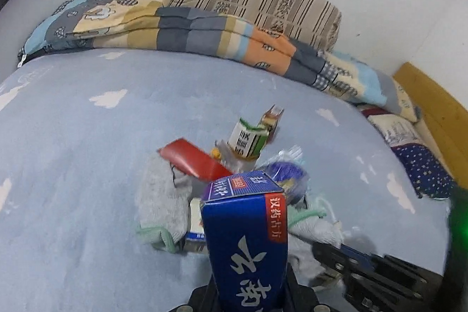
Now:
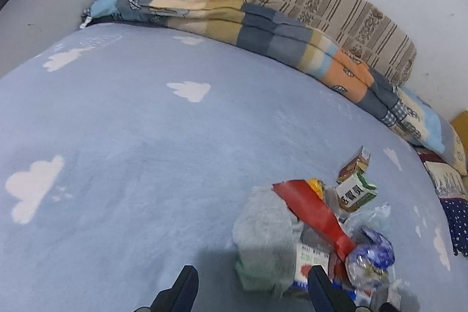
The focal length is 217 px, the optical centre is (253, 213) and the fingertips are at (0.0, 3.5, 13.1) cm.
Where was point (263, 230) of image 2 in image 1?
[152, 190]
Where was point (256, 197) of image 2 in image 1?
[146, 165]
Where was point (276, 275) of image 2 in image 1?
[167, 226]
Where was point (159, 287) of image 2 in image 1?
[82, 259]
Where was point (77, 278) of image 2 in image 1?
[24, 265]
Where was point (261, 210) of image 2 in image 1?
[149, 174]
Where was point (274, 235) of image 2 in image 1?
[160, 192]
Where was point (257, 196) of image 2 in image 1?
[148, 163]
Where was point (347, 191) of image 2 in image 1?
[237, 140]
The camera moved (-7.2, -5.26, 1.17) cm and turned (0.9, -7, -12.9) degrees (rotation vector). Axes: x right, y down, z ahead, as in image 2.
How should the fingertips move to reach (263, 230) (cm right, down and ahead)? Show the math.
Match in image 1: (152, 190)
Lens distortion: too large to triangulate
Estimated depth ~ 18.0 cm
Right of the camera = (x - centre x) * depth / focal length = (263 - 253) * 18.0 / 217 = 0.8 cm
Down from the camera = (y - centre y) * depth / focal length = (230 - 213) * 18.0 / 217 = 1.4 cm
From the fingertips = (right, down, depth) - fingertips = (0.8, 1.4, 18.0) - (0.0, 3.5, 13.1) = (0.8, -2.1, 4.9) cm
Between the fingers? no
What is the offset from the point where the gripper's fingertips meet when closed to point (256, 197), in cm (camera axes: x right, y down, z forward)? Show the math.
Match in image 1: (146, 165)
Lens distortion: too large to triangulate
Estimated depth ~ 19.6 cm
Right of the camera = (x - centre x) * depth / focal length = (256 - 253) * 19.6 / 217 = 0.3 cm
Down from the camera = (y - centre y) * depth / focal length = (197 - 213) * 19.6 / 217 = -1.4 cm
From the fingertips = (right, down, depth) - fingertips = (0.3, -1.4, 19.6) - (0.0, 3.5, 13.1) = (0.3, -4.9, 6.5) cm
Between the fingers? no
